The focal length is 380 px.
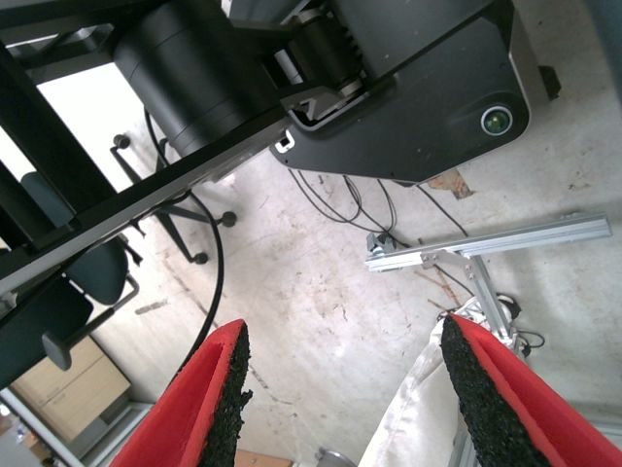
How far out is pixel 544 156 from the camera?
2.988 feet

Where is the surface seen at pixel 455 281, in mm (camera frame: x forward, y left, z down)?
(1262, -477, 142)

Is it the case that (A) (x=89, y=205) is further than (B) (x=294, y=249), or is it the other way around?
(B) (x=294, y=249)

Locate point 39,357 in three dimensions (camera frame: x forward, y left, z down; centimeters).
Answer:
(128.6, 95.4, 40.9)

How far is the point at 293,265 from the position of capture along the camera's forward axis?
1.649m

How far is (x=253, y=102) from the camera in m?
0.364

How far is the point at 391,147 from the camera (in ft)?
2.548

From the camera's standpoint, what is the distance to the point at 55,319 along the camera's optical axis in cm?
131.6

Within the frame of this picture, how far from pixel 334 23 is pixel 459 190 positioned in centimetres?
58.7

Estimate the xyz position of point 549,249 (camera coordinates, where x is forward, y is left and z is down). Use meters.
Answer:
(1.024, -0.649, 0.027)

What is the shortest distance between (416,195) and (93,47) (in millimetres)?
977

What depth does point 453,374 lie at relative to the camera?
91mm

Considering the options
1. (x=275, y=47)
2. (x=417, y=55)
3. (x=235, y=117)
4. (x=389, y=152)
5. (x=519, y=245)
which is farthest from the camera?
(x=519, y=245)

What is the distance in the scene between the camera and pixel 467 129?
0.704m

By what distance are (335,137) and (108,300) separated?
1.101 metres

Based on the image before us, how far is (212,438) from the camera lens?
63mm

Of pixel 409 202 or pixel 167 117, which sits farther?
pixel 409 202

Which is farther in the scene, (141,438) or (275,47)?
(275,47)

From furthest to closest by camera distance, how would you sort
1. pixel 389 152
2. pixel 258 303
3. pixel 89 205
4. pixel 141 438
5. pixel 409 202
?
1. pixel 258 303
2. pixel 409 202
3. pixel 389 152
4. pixel 89 205
5. pixel 141 438

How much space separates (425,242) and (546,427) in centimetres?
121.0

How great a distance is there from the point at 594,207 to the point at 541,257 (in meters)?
0.191

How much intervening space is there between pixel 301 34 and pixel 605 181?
776mm

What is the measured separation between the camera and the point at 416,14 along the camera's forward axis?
2.176ft
